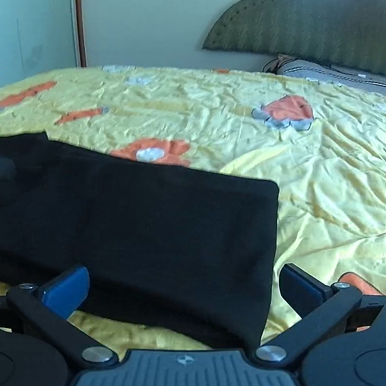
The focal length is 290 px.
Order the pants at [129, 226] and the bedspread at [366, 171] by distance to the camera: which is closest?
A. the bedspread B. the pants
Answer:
B. the pants
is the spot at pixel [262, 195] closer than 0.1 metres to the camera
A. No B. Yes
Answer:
A. No
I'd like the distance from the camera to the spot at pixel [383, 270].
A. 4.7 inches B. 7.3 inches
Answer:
B. 7.3 inches
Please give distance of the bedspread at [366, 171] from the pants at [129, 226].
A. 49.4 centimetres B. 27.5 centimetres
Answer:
B. 27.5 centimetres
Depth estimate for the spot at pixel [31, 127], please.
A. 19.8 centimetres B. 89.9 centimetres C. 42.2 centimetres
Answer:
C. 42.2 centimetres
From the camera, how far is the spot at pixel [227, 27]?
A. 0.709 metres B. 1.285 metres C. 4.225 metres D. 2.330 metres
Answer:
B. 1.285 metres
